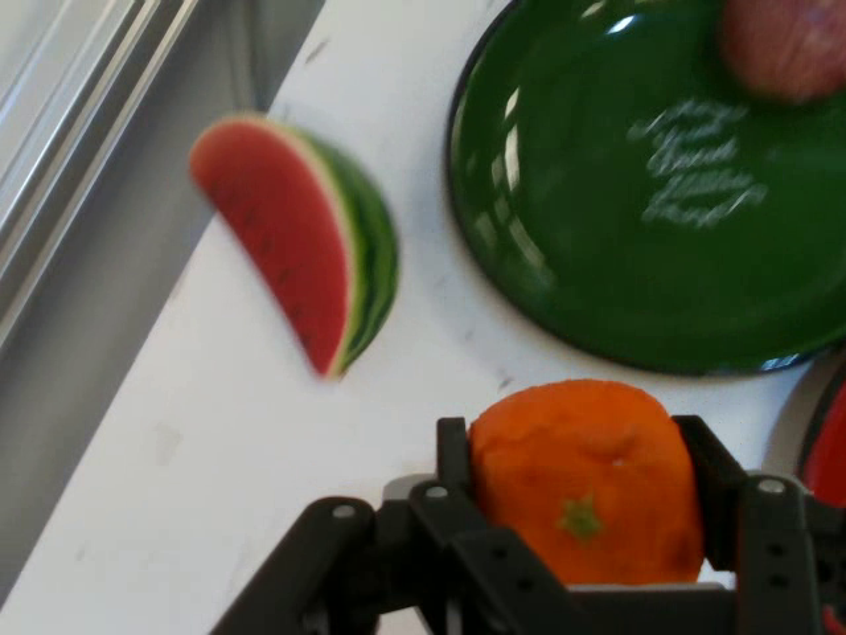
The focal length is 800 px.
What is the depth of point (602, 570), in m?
0.148
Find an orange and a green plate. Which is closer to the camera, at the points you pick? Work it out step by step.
Orange: at (583, 483), depth ≈ 15.1 cm
Green plate: at (621, 252), depth ≈ 38.6 cm
Depths: 15.1 < 38.6
Answer: orange
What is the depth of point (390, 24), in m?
0.450
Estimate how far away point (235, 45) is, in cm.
48.2
